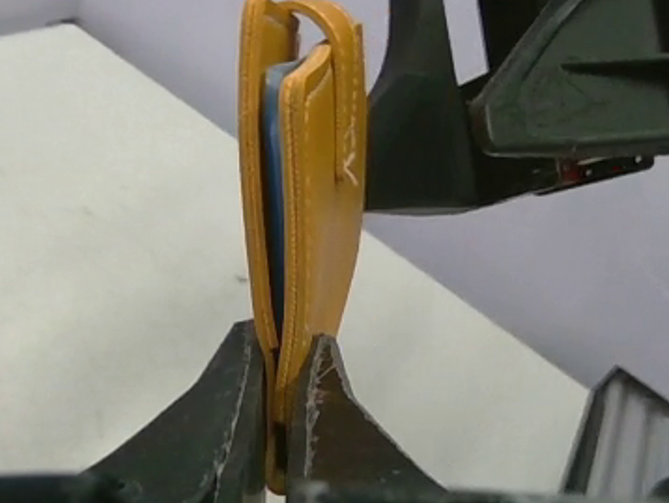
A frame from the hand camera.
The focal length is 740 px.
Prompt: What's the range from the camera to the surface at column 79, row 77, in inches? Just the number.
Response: 29.8

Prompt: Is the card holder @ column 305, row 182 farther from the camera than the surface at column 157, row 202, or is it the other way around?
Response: surface at column 157, row 202

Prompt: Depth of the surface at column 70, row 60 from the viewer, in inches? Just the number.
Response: 30.5

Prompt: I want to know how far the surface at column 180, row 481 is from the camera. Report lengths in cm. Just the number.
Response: 7.4

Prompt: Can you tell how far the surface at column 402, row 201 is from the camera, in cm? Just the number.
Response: 26.0

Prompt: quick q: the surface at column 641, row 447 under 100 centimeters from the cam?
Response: Yes.

